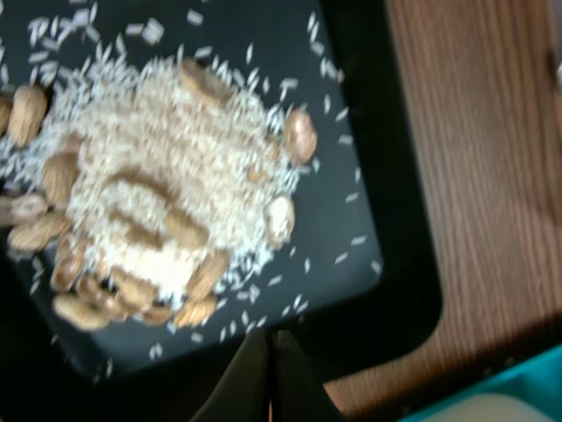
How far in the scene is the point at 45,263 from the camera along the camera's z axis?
0.166 meters

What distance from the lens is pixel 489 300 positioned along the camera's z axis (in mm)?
211

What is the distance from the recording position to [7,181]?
153mm

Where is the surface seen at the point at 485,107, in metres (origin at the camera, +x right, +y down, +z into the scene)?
(0.095, -0.048, 0.179)

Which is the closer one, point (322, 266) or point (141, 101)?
point (141, 101)

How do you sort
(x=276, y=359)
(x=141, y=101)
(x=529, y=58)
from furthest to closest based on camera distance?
(x=529, y=58) → (x=141, y=101) → (x=276, y=359)

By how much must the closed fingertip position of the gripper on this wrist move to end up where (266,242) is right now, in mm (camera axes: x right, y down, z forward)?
(-4, -20, 81)

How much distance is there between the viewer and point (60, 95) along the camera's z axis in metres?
0.150

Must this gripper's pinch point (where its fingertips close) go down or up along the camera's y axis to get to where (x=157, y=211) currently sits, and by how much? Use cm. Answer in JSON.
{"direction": "up", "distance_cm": 3.4}

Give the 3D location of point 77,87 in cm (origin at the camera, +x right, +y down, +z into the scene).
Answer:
(-8.2, -5.0, 15.0)

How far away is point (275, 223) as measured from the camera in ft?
0.567

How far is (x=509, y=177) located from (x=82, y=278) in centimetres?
20.9

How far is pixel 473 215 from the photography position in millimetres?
194

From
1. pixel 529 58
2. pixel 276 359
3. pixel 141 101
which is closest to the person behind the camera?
pixel 276 359

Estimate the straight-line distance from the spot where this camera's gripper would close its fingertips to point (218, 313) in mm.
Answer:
96

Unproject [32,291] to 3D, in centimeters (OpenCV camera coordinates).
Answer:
(-11.3, 3.7, 16.9)

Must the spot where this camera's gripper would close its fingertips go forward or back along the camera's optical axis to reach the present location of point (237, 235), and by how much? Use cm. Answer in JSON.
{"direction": "forward", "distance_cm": 7.3}

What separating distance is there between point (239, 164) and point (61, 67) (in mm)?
80

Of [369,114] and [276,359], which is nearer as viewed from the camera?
[276,359]

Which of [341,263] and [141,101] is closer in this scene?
[141,101]

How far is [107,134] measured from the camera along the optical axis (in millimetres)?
153

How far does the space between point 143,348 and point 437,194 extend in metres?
0.164

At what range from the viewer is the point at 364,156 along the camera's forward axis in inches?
6.74

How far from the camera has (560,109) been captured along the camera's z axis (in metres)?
0.184

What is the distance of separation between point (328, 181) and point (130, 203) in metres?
0.086

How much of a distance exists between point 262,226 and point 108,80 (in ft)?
0.288

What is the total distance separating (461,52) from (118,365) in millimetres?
220
